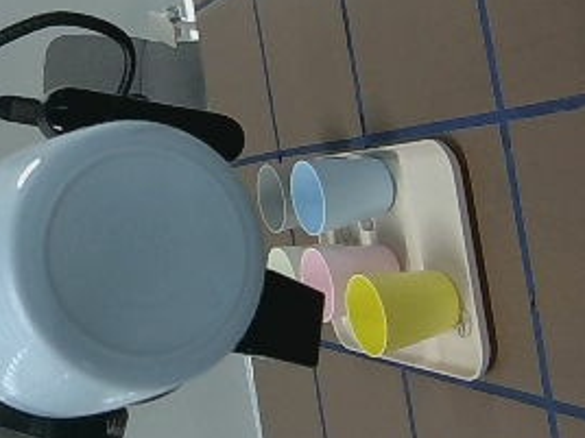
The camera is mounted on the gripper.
- Distance from point 118,229 to point 428,16? Give it in meters. Digits only.
= 0.714
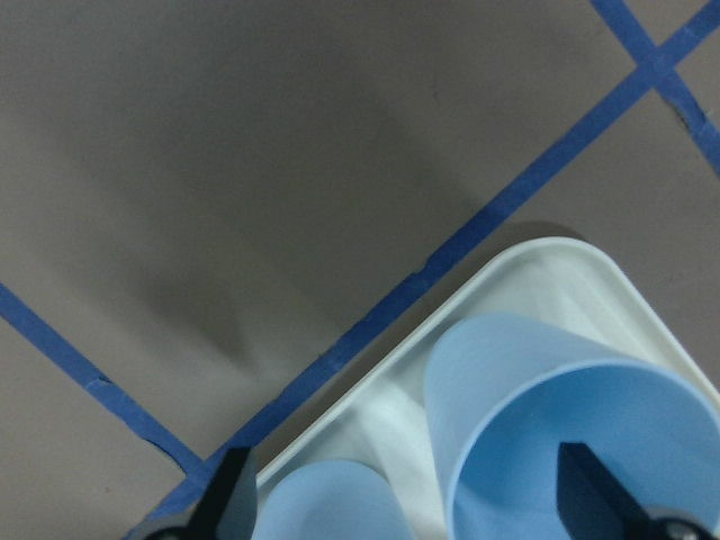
- Distance from point 68,510 to point 588,57? Give it in meters. Digits only.
= 0.272
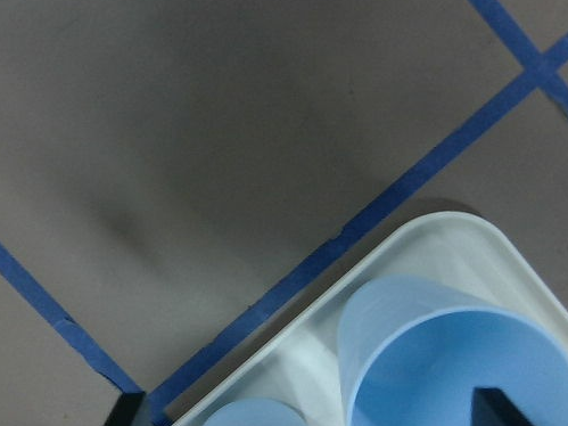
- Distance from point 219,144 to point 240,90? Give it in meters. Digits only.
= 0.026
